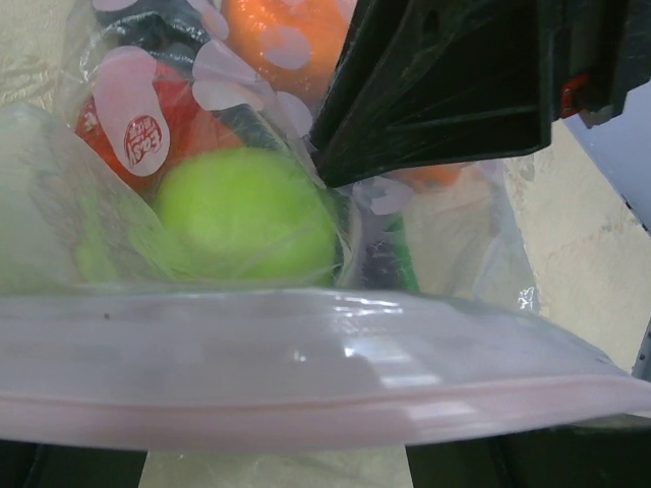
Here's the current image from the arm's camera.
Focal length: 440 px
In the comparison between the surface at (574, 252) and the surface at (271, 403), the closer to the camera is the surface at (271, 403).
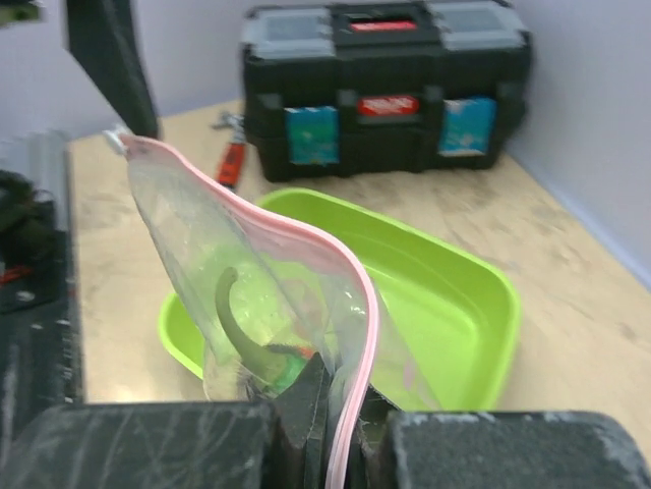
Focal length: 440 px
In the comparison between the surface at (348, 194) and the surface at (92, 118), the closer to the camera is the surface at (348, 194).
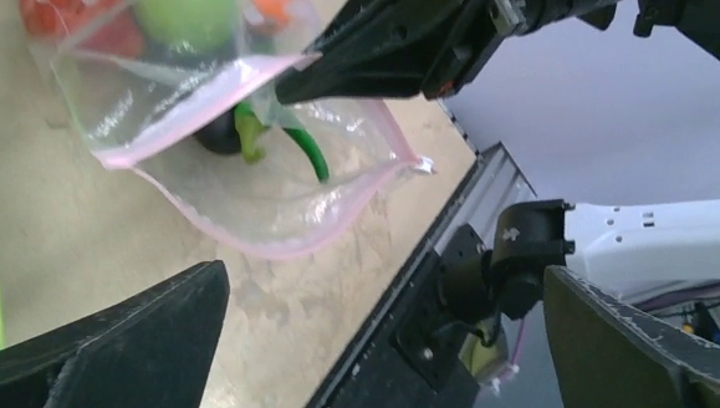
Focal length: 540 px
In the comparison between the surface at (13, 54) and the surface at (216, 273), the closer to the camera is the surface at (216, 273).
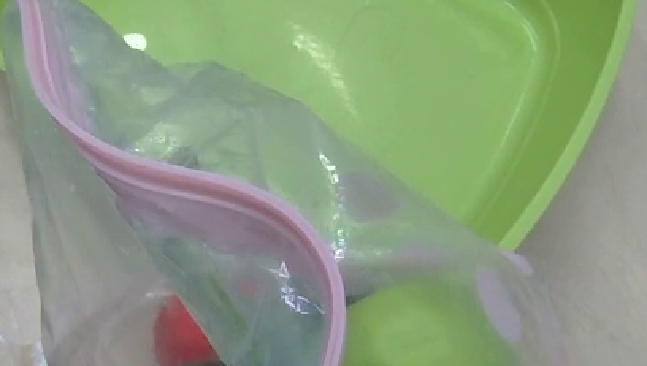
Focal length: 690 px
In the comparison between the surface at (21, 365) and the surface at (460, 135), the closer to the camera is the surface at (21, 365).
